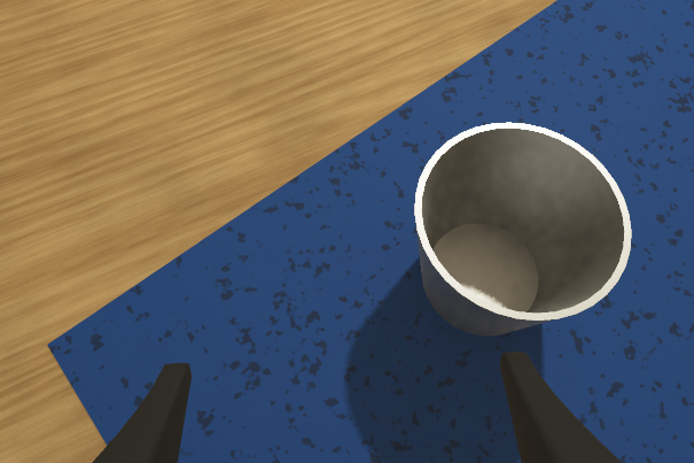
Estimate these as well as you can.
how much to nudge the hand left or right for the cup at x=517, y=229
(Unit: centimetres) 10 cm right
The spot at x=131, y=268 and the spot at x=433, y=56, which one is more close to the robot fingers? The spot at x=131, y=268
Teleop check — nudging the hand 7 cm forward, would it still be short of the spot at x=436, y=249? Yes
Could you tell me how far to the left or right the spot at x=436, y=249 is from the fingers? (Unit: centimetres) 5 cm right
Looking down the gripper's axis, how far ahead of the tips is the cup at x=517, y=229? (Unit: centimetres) Approximately 19 cm
